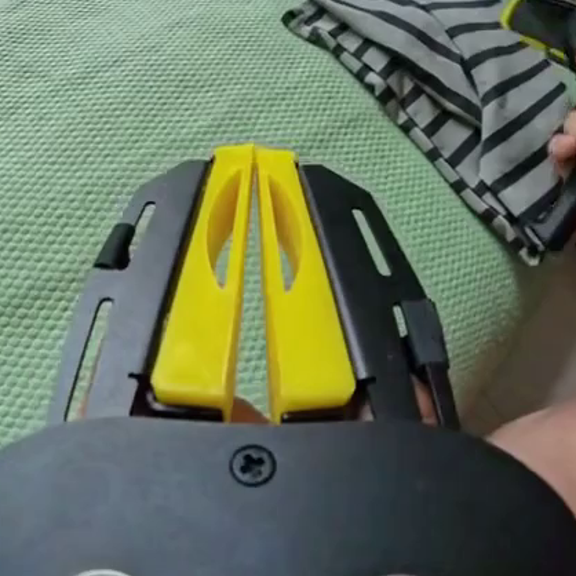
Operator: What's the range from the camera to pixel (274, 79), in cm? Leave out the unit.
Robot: 29.2
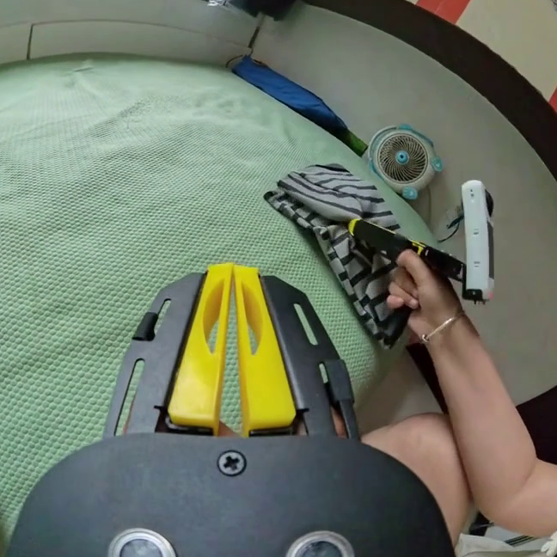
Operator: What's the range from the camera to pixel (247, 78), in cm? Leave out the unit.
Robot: 102.6
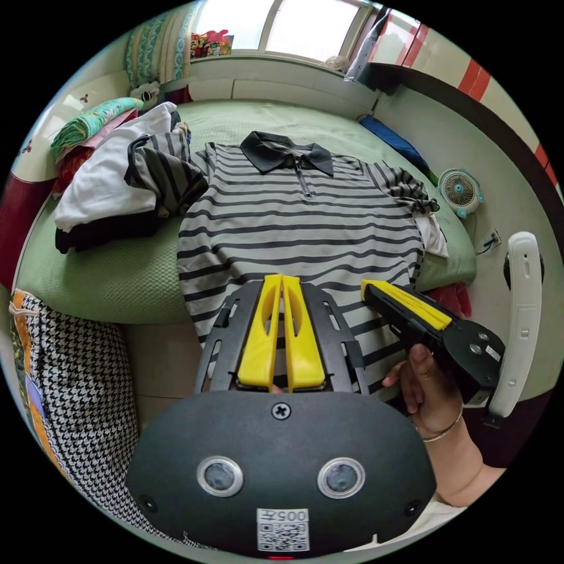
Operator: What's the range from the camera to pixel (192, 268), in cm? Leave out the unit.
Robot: 22.7
